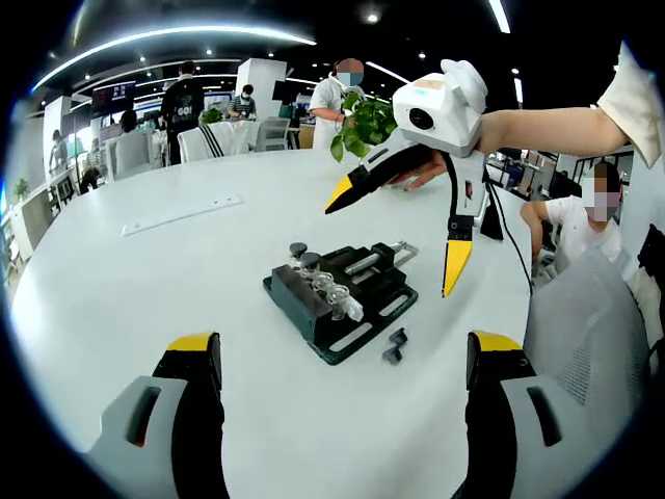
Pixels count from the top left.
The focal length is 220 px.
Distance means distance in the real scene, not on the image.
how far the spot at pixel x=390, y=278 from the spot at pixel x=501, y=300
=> 20.4 cm
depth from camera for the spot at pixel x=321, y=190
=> 56.1 cm
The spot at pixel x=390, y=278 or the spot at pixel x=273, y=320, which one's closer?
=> the spot at pixel x=273, y=320
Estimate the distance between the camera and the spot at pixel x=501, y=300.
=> 27.4 cm
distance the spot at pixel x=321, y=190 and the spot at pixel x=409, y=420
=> 52.8 cm
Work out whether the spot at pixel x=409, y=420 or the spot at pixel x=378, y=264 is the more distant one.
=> the spot at pixel x=378, y=264
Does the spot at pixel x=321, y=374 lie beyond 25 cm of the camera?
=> no
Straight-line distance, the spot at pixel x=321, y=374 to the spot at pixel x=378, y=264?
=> 15.3 cm
